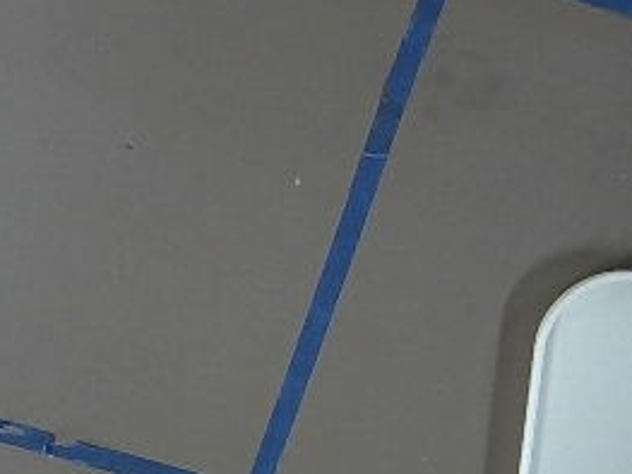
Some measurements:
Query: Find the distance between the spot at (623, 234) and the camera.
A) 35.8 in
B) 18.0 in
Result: B
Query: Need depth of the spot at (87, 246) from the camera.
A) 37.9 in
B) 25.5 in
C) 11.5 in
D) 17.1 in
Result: D
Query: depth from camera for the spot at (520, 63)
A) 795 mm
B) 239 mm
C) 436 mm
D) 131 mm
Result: C
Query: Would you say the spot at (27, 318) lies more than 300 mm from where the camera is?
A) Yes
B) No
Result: A
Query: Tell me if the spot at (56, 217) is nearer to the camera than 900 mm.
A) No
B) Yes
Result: B
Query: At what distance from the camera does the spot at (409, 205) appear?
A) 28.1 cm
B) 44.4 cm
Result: B
